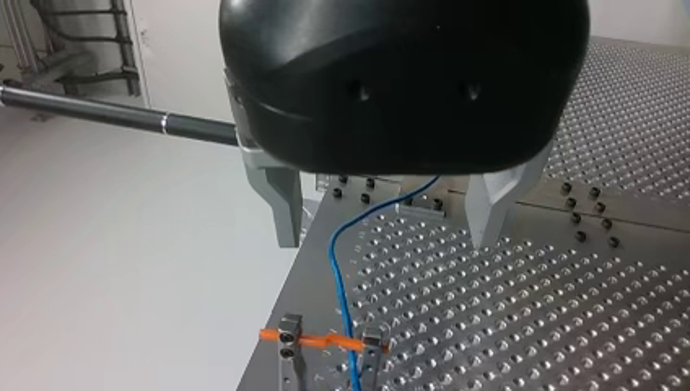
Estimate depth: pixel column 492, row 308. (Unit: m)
About 0.395 m.
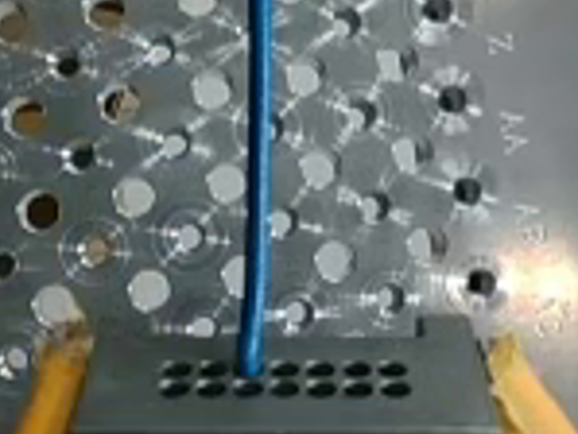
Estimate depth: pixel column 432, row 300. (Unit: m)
About 0.250 m.
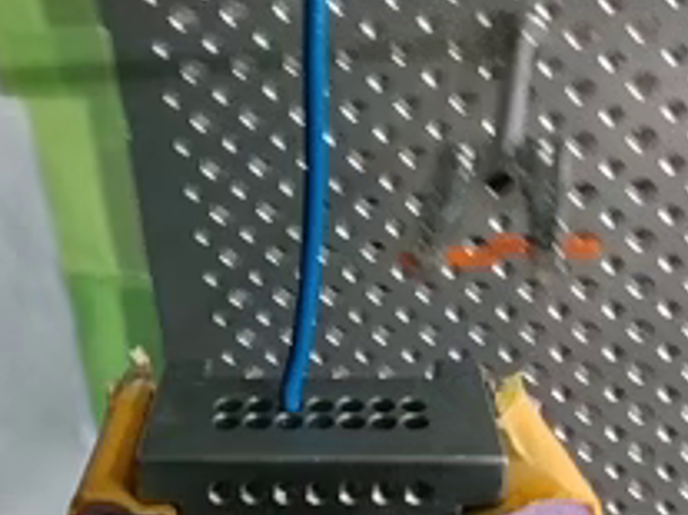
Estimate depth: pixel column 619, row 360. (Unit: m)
About 0.402 m.
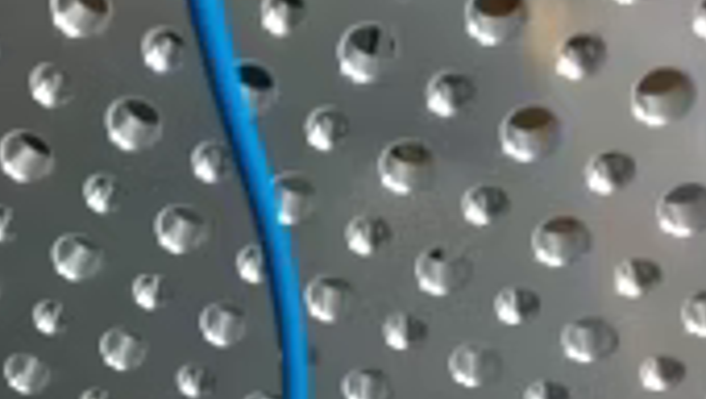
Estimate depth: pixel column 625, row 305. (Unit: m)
About 0.211 m.
